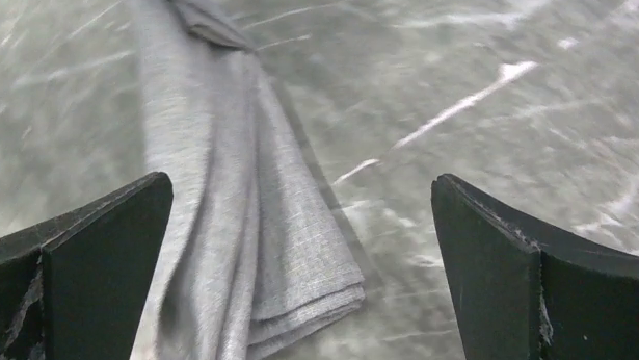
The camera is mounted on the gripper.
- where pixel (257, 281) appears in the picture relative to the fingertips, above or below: below
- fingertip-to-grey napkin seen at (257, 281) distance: 10 centimeters
